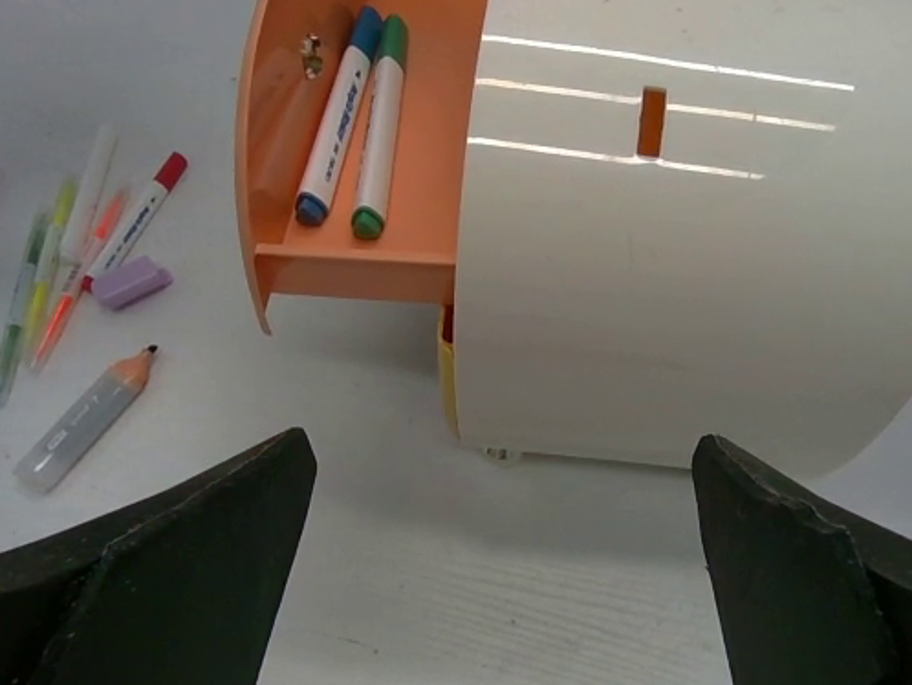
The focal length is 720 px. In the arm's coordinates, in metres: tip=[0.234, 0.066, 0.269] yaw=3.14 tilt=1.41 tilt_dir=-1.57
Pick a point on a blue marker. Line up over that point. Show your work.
Blue marker: pixel (317, 189)
Spot straight below the gripper: (512, 650)
Error right in the picture ≈ -0.073 m
Error up in the picture ≈ 0.132 m
Picture right, in the arm's axes = (cos(yaw), sin(yaw)) = (cos(3.14), sin(3.14)) = (-1.000, 0.002)
Picture up, in the arm's axes = (-sin(yaw), cos(yaw)) = (-0.002, -1.000)
Move = error right · picture right + error up · picture up = -0.073 · (-1.000, 0.002) + 0.132 · (-0.002, -1.000) = (0.073, -0.132) m
Target = tip + move = (0.234, 0.066) + (0.073, -0.132) = (0.307, -0.066) m
Distance to move = √(0.073² + (-0.132)²) = 0.151 m
Lined up before moving (within 0.02 m)? 0.151 ≥ 0.02, so no
